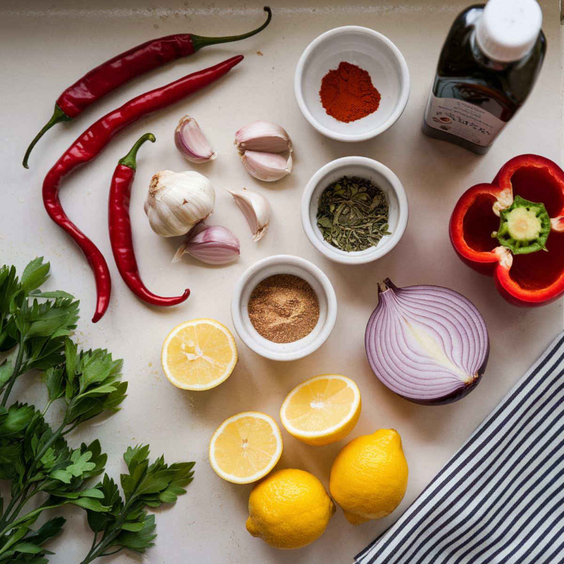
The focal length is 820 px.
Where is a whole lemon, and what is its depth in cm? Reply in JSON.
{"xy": [369, 476], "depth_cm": 60.0}
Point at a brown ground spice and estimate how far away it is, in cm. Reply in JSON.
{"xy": [284, 308], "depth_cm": 63.4}
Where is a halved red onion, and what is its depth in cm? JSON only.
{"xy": [426, 343], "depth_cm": 62.9}
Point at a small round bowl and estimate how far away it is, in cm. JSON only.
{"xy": [364, 58], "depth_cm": 64.0}
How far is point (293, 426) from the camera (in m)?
0.622
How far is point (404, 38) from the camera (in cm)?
65.2
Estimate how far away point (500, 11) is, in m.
0.492
